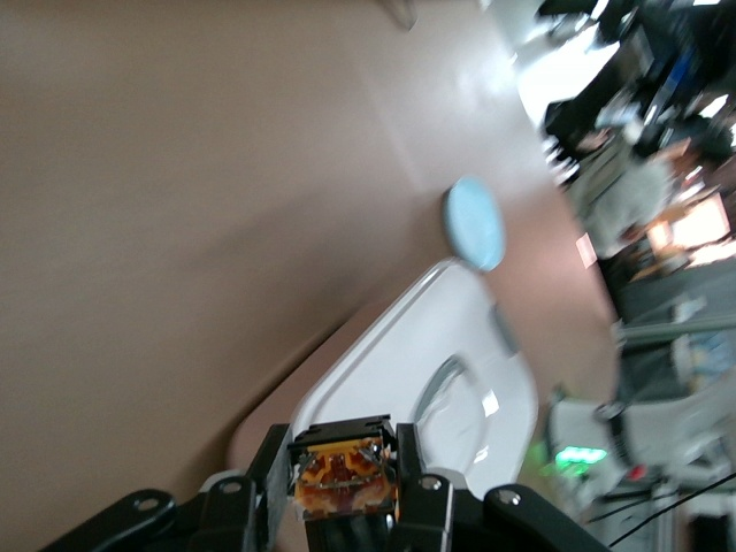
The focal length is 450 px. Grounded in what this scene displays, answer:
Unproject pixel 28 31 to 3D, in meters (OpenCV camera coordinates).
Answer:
(-0.289, -0.210, 0.374)

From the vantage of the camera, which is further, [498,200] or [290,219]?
[498,200]

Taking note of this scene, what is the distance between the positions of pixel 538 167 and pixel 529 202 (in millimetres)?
190

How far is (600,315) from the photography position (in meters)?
1.419

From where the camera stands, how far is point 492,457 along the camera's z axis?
1.517 feet

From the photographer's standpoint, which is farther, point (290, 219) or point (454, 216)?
point (454, 216)

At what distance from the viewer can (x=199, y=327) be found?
1.393 ft

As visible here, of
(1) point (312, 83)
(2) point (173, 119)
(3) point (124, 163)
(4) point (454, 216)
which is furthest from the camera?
(4) point (454, 216)

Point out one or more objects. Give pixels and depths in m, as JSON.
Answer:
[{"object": "switch", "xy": [342, 478], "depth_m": 0.142}]

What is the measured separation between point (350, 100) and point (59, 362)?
0.526m

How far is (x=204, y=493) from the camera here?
11.9cm

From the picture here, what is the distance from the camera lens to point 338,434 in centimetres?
15.1

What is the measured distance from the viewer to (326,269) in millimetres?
563

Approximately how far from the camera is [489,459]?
0.456 meters

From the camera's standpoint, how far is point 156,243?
413 mm

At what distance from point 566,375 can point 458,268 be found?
74.1 cm

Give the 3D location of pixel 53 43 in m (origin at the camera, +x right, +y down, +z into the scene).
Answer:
(-0.277, -0.207, 0.386)

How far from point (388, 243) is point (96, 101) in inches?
15.77
